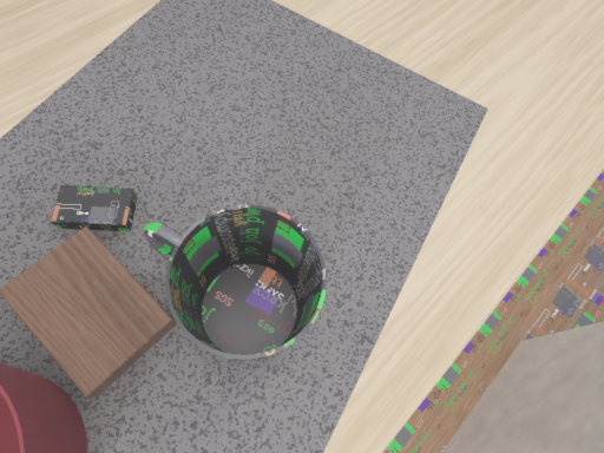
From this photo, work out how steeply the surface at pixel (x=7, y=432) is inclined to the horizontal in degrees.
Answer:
0
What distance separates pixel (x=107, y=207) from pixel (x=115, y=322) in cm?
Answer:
9.3
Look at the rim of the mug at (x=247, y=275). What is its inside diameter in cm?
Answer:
8.6
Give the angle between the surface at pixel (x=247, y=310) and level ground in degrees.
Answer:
0
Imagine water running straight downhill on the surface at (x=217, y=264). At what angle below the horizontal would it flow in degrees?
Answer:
85
